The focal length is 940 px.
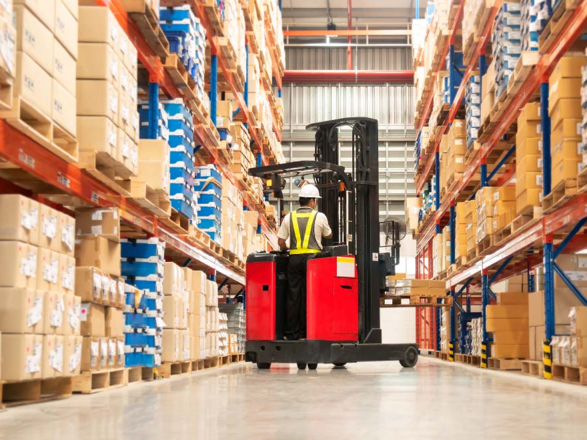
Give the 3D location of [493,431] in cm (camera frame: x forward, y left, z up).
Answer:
(386, -83, -88)

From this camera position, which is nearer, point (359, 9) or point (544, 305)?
point (544, 305)

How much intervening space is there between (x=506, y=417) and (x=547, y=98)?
190 inches

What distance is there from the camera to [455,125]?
13.9 metres

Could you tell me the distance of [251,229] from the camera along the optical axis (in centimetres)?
1612

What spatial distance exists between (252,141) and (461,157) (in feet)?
18.9

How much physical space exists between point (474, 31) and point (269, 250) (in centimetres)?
1101

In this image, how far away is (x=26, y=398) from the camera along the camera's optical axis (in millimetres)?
5698

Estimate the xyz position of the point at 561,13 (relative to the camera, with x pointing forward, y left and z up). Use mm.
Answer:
(8007, -2333, 1804)

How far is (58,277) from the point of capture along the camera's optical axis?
5951 millimetres

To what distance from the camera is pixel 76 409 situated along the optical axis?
5.20 m

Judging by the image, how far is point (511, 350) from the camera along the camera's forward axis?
11.3 metres

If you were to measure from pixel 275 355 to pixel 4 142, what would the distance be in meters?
5.30

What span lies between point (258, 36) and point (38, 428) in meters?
13.0

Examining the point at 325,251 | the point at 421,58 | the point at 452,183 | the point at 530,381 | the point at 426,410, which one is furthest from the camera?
the point at 421,58

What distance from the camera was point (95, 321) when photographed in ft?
22.3

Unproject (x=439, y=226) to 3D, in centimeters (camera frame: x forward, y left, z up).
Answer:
(1779, -280, -12)

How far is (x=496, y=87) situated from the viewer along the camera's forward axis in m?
10.3

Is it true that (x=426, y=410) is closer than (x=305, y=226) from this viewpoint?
Yes

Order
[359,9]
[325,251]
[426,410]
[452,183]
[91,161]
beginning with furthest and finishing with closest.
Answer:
[359,9], [452,183], [325,251], [91,161], [426,410]

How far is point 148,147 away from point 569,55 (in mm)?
3849

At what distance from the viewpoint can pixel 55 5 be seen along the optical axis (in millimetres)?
5957

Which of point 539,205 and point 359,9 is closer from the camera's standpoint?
point 539,205
